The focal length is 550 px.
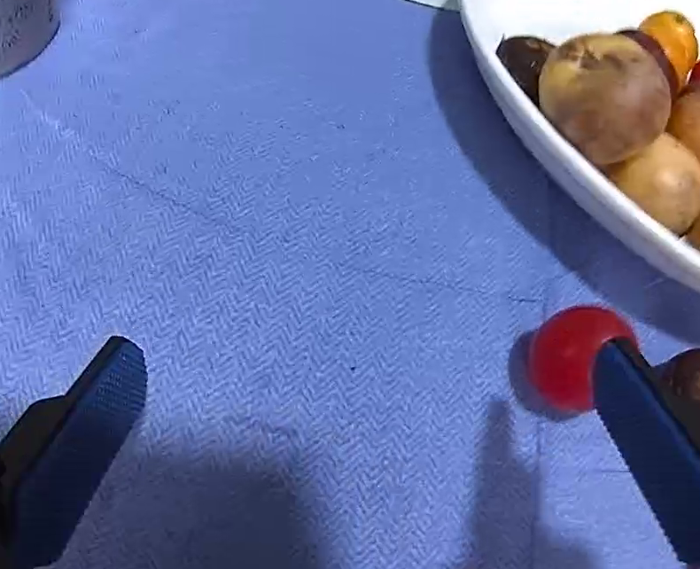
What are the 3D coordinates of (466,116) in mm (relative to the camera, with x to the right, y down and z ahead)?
(47, -67, 208)

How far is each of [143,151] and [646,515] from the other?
7.94 inches

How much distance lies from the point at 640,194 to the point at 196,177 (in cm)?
14.7

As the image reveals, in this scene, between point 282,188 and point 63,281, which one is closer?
point 63,281

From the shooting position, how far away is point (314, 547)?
0.409 ft

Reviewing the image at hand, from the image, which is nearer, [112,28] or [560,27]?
[112,28]

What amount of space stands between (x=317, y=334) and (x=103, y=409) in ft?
0.23

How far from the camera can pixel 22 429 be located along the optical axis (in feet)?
0.25

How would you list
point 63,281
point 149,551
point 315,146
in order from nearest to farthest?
point 149,551, point 63,281, point 315,146

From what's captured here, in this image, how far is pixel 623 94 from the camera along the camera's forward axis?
0.14m

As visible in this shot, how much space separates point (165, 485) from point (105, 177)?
99 mm

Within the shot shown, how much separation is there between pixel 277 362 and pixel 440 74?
5.70 inches

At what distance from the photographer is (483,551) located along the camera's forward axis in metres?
0.13

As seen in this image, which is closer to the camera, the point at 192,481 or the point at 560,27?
the point at 192,481

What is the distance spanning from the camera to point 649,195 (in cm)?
15.9

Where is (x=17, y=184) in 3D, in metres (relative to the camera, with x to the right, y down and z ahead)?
(-0.111, -0.029, 0.155)

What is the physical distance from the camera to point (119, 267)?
15.0 centimetres

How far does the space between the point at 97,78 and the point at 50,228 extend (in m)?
0.07

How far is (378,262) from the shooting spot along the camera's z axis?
0.17 metres

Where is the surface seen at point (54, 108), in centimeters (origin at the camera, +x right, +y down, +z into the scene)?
(-11.1, -6.1, 17.3)

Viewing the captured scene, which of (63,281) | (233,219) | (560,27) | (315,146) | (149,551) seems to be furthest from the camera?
(560,27)

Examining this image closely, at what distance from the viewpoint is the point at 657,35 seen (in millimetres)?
208

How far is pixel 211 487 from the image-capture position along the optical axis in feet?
0.42
